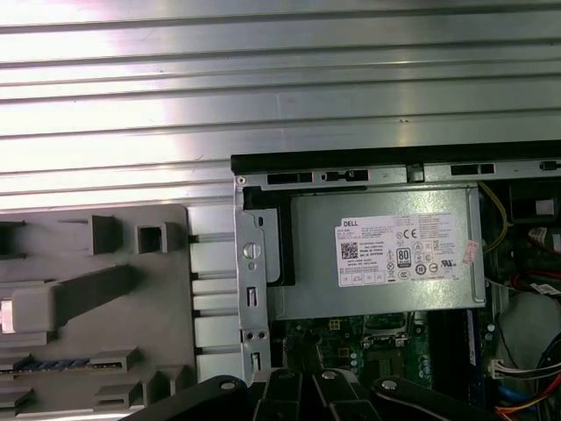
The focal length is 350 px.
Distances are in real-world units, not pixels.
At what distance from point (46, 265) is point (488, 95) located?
20.30 inches

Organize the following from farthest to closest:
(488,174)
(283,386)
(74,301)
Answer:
(74,301) → (488,174) → (283,386)

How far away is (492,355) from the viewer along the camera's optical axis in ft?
1.157

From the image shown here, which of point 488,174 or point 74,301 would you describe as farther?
point 74,301

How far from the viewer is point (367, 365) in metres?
0.353

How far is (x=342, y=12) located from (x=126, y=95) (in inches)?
10.06

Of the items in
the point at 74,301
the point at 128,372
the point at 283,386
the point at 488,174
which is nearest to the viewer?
the point at 283,386

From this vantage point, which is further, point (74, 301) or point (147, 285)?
point (147, 285)

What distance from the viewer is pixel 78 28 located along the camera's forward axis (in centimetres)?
38.0

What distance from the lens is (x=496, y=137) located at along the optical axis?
0.382 metres

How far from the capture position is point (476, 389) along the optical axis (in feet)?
1.100

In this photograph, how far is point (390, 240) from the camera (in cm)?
21.8

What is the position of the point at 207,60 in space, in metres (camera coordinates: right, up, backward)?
(-0.079, 0.171, -0.381)

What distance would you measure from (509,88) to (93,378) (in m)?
0.551

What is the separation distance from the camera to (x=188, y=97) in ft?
1.245

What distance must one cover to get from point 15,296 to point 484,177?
30.9cm

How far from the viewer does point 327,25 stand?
383 mm

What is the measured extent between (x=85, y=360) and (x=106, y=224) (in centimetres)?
14.2

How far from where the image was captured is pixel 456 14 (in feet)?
1.264

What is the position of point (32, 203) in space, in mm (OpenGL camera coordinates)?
(-269, 12, -375)

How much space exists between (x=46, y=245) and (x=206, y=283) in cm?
17.4

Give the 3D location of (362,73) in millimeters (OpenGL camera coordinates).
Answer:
(92, 157, -383)
